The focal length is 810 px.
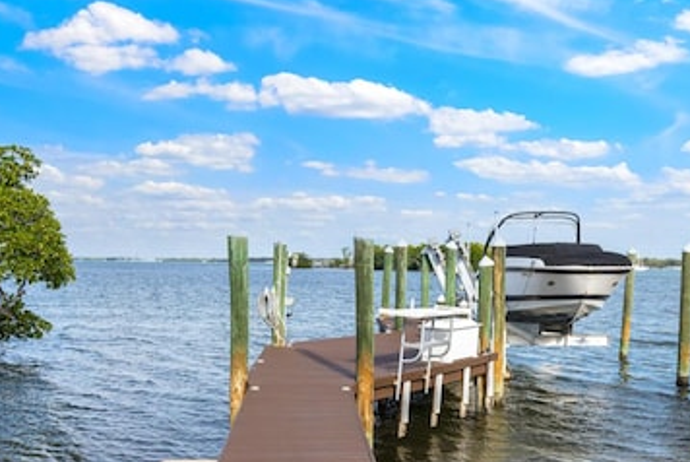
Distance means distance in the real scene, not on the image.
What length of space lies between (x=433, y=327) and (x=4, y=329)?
13.3m

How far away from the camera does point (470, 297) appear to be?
18.5 metres

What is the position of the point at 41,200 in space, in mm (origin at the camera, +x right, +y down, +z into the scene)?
(-8024, -783, 21046)

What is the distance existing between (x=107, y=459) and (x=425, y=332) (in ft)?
20.5

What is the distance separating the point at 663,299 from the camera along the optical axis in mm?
75262

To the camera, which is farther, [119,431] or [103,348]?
[103,348]

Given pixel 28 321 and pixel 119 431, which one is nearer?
pixel 119 431

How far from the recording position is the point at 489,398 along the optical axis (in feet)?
58.5

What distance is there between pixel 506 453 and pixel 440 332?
2.54m

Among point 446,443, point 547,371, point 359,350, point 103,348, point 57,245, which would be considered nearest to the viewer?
point 359,350

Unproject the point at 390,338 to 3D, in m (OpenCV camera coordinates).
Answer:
(1.09, 2.61, 19.40)

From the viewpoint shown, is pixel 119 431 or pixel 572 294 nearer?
pixel 119 431

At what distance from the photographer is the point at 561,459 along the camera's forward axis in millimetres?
14311

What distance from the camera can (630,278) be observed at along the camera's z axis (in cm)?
2564

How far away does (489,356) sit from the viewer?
56.5 ft

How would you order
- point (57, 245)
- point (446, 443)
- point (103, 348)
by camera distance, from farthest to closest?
point (103, 348) > point (57, 245) > point (446, 443)

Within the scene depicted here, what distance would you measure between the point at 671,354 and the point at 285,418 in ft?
77.1

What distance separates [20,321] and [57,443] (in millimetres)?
8747

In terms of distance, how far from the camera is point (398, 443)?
49.0ft

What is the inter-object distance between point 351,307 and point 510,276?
121ft

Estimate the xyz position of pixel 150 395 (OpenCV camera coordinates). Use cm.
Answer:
(-495, 417, 2013)

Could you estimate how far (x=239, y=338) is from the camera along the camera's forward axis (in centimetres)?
1289

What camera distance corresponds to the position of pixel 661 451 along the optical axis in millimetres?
15297
